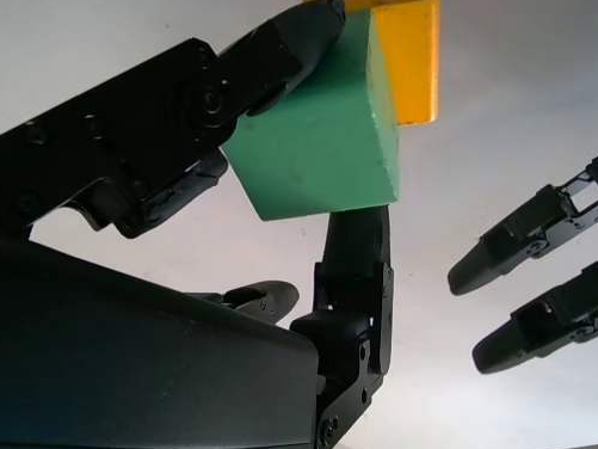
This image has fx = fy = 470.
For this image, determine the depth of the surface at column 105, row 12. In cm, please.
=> 25.8 centimeters
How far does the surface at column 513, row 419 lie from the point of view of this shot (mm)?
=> 525 millimeters
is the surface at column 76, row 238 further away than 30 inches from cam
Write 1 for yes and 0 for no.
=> 0
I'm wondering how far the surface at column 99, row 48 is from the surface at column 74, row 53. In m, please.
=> 0.018 meters
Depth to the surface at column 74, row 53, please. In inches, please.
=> 11.0 inches
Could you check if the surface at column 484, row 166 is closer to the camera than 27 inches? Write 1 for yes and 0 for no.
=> 1
